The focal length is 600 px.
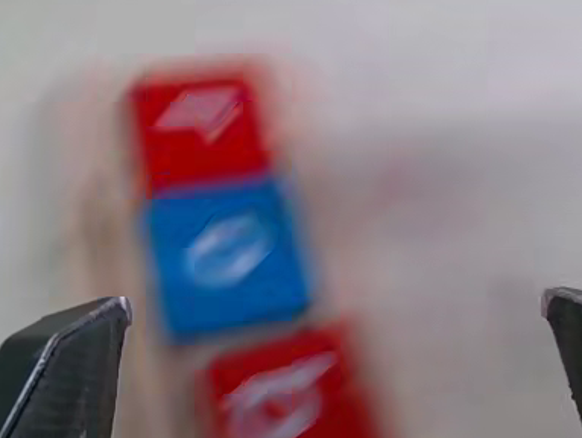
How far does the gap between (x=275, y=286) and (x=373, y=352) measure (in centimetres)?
2.3

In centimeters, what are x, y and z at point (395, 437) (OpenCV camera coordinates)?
(2.0, 4.1, 10.8)

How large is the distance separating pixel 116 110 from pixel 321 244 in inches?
2.26

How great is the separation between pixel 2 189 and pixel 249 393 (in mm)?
72

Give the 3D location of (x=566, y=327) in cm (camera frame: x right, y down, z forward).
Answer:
(4.4, 1.7, 9.4)

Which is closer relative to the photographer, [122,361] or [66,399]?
[66,399]

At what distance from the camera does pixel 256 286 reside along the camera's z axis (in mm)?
118

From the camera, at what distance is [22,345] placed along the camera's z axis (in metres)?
0.070

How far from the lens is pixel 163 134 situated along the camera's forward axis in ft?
0.434

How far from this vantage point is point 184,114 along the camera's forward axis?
0.135 metres

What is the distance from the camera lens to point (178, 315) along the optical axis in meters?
0.114

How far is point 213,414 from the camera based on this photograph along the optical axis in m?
0.107

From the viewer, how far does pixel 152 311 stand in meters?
0.119

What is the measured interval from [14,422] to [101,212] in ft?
0.239

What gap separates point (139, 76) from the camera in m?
0.145

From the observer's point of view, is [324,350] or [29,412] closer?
[29,412]

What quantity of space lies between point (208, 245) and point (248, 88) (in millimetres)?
42

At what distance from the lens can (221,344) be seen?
0.116 m

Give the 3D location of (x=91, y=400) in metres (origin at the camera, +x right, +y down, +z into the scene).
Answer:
(-0.028, 0.025, 0.081)

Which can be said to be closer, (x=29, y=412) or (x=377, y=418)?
(x=29, y=412)
